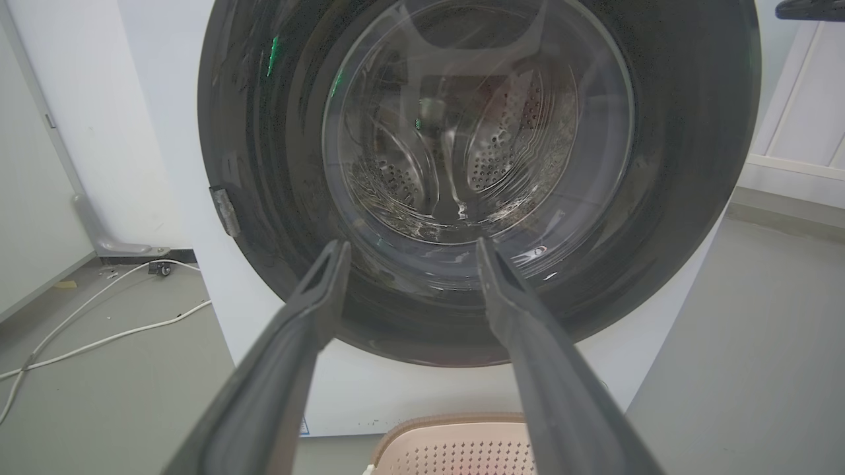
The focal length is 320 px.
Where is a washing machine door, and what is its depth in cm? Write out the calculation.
Position in the image: (686, 165)
Edge pixels: (209, 183), (735, 183)
Apparent size = 735 - 209 = 526 px
Physical size ≈ 49.8 cm
Distance = focal length · physical size / apparent size = 320 · 49.8 / 526 = 30.3 cm
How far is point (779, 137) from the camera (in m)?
1.231
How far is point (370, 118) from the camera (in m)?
0.332
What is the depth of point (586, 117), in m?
0.343
